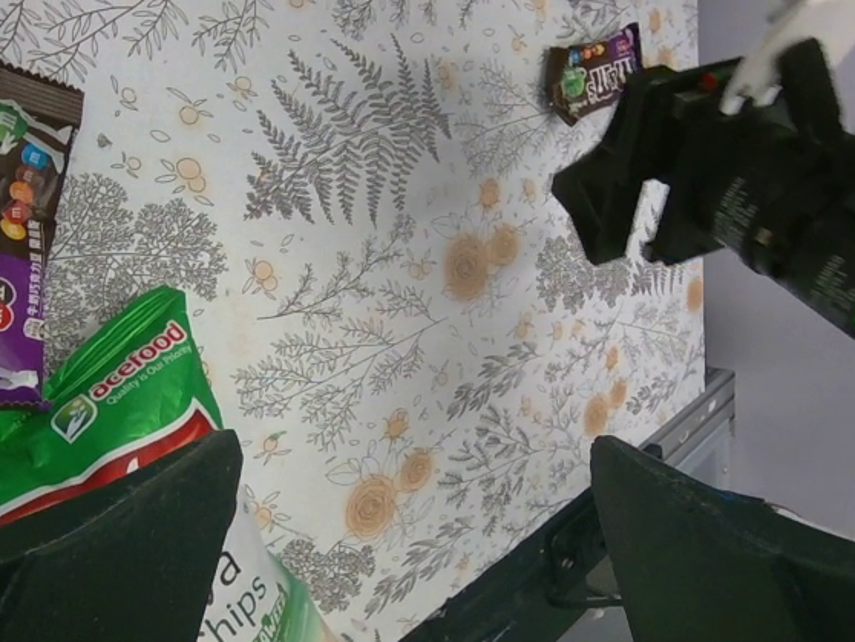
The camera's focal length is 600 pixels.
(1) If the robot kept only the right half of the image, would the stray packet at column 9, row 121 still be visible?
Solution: no
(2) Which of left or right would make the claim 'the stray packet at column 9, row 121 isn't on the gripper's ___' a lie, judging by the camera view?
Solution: left
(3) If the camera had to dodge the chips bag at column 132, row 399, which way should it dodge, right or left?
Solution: right
